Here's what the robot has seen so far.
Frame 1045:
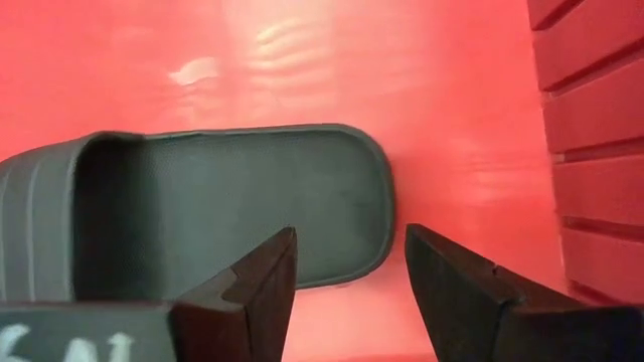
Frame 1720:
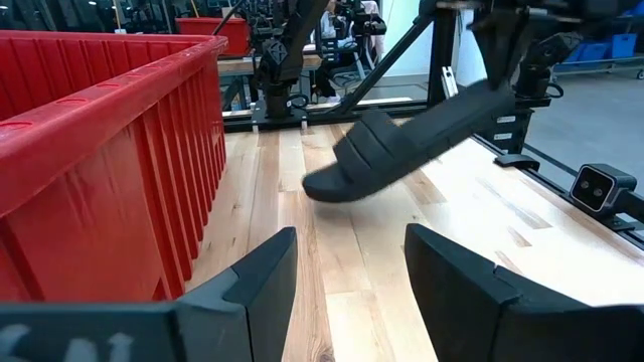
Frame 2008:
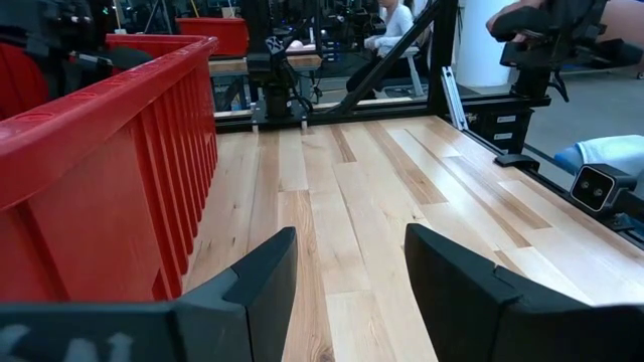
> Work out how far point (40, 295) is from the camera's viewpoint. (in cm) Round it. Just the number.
11
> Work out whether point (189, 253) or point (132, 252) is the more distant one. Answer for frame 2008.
point (189, 253)
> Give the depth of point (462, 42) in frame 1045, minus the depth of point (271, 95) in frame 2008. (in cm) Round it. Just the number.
-54
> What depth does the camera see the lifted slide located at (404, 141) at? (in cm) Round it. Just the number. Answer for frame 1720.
35
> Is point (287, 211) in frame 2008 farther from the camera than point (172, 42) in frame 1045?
yes
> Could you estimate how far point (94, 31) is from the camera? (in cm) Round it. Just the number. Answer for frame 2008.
36
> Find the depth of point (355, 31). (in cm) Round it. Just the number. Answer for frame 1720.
215
